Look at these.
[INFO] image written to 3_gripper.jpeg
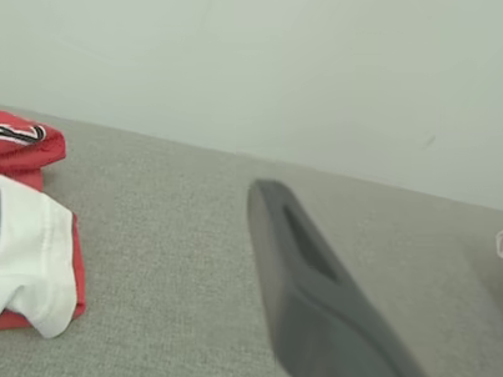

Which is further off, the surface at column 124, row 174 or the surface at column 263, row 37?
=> the surface at column 263, row 37
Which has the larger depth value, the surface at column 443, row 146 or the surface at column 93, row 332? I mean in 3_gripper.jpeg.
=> the surface at column 443, row 146
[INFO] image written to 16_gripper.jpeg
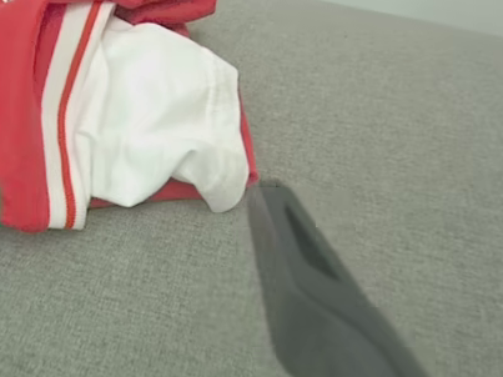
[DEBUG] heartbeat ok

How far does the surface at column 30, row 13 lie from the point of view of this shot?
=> 21.6 cm
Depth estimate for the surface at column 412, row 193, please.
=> 28.0 cm
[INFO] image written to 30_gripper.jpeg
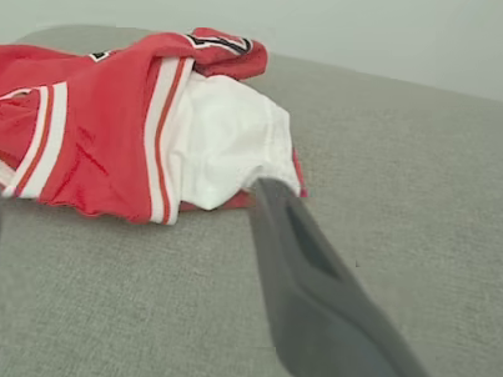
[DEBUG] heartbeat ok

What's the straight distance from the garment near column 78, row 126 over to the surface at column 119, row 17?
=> 48.2 cm
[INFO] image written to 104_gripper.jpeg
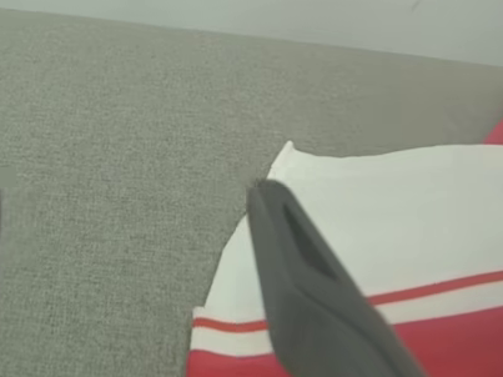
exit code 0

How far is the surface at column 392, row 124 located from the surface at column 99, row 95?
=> 17.2 cm
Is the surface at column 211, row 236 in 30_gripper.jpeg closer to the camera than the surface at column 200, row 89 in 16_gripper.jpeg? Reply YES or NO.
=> NO
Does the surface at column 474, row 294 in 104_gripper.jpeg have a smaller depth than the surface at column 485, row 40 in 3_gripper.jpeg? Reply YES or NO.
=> YES
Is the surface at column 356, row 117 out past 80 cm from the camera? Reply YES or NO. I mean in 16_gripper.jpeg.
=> NO
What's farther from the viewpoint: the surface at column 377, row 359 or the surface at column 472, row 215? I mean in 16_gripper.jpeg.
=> the surface at column 472, row 215
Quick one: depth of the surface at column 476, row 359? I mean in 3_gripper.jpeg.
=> 34.5 cm
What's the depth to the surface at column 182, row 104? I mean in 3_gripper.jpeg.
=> 68.7 cm
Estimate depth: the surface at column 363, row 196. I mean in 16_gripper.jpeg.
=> 27.1 cm
